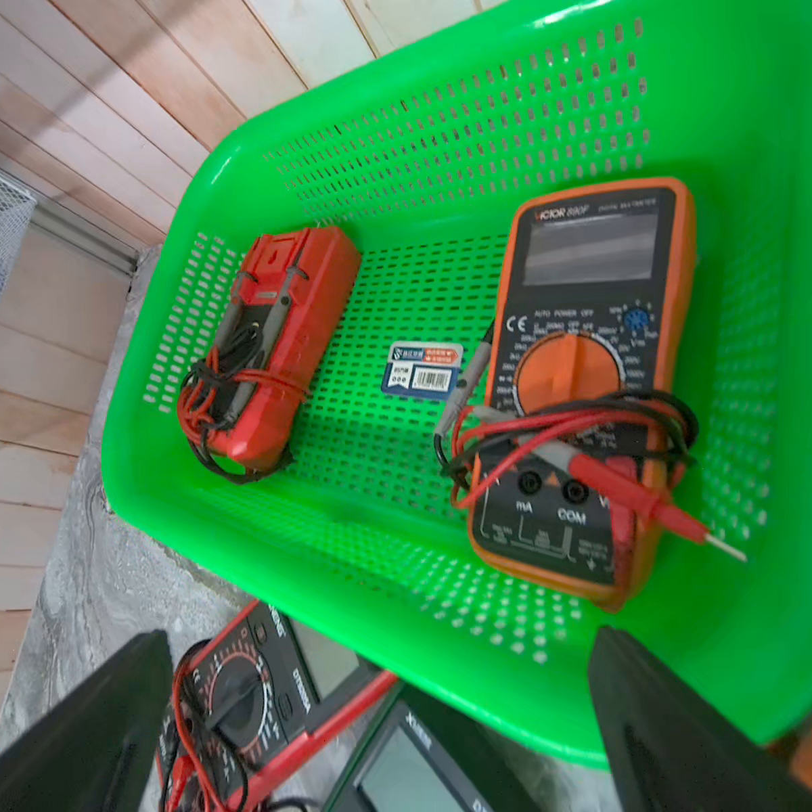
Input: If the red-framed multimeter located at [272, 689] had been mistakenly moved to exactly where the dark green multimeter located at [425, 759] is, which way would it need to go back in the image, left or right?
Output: left
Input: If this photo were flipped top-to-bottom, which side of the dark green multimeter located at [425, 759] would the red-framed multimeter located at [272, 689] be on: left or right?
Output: left
